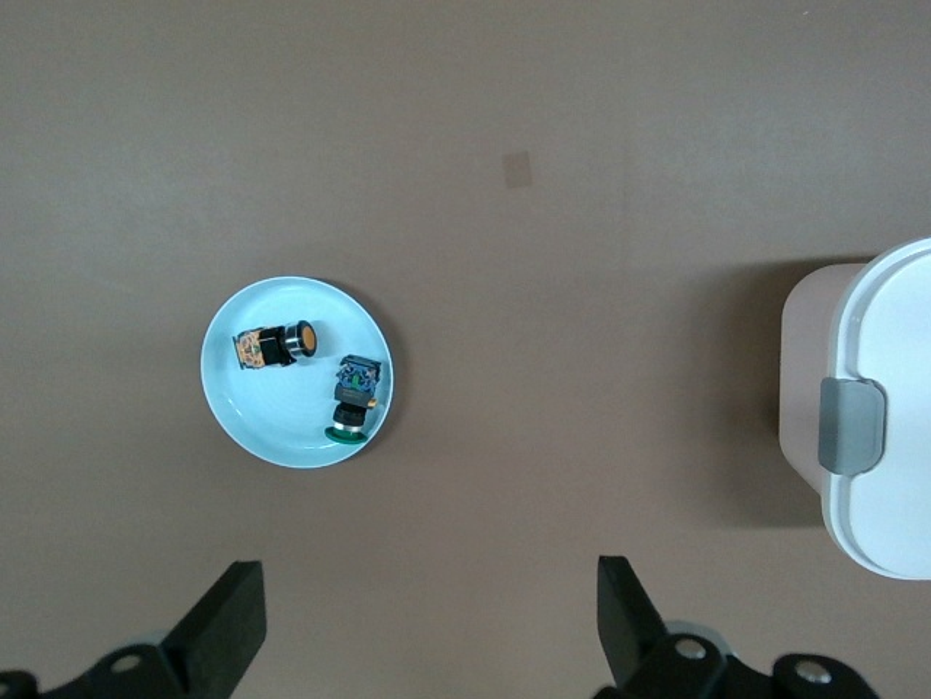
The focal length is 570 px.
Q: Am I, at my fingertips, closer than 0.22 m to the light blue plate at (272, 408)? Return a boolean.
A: False
